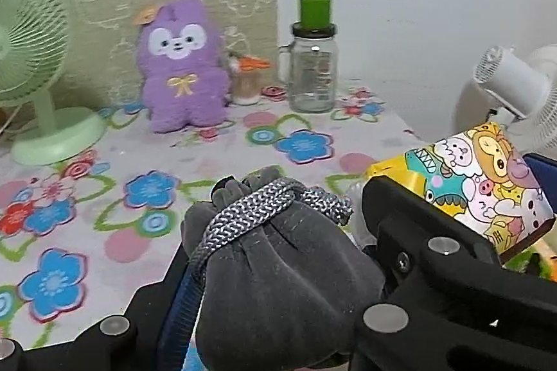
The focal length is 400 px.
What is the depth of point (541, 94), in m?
0.69
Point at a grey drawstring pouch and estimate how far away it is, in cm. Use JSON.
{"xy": [286, 282], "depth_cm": 8.7}
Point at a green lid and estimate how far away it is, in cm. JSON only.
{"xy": [314, 6], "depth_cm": 58.0}
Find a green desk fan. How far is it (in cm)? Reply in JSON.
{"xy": [0, 15], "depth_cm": 38.2}
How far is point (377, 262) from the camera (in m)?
0.10
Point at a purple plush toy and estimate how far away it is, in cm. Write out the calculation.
Position in the image: (178, 47)
Edges: (139, 69), (218, 59)
Size in pixels = √((218 - 139)² + (69 - 59)²) = 80 px
Physical size ≈ 13.0 cm
Distance = focal length × physical size / size in pixels = 400 × 13.0 / 80 = 65.0 cm
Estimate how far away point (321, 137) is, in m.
0.58
